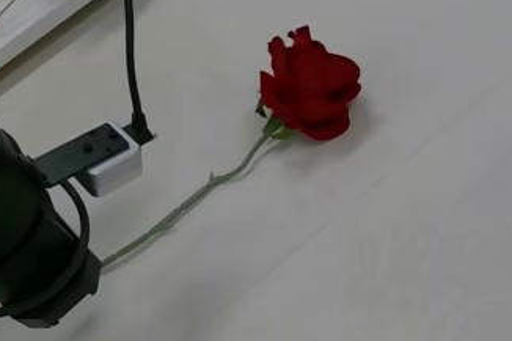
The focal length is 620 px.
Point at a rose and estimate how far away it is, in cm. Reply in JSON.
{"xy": [311, 88], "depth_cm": 47.9}
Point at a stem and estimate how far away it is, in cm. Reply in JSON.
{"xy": [212, 183], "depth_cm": 52.8}
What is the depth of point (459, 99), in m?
0.475
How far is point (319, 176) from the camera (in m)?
0.488
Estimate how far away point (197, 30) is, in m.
0.658
